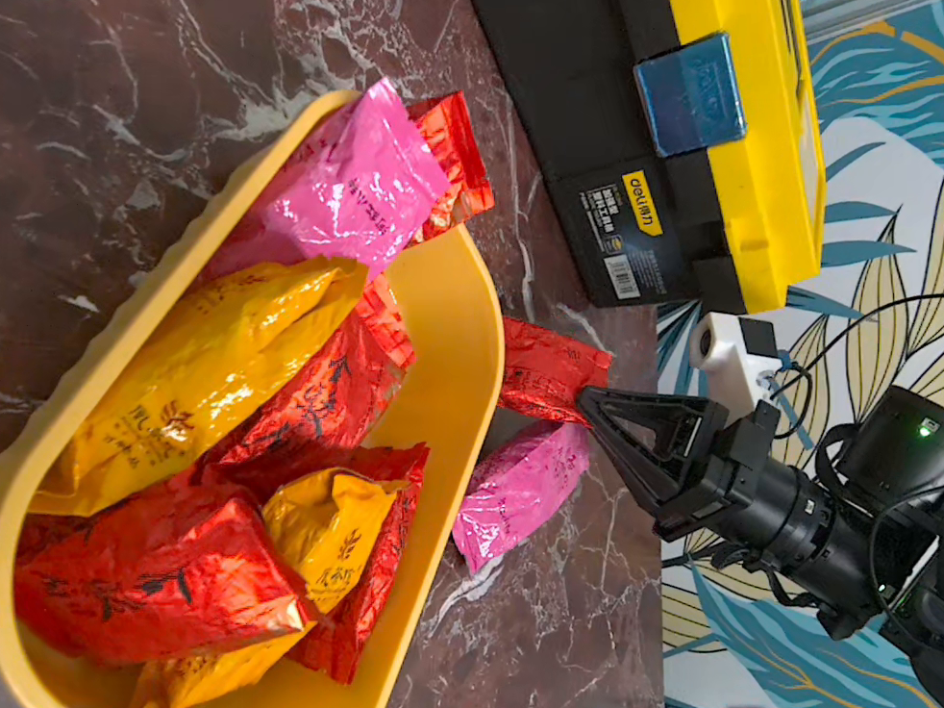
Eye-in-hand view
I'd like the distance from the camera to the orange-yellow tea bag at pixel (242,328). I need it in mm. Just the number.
194
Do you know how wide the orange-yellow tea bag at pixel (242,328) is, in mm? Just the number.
35
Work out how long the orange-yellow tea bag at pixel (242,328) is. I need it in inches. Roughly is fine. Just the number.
4
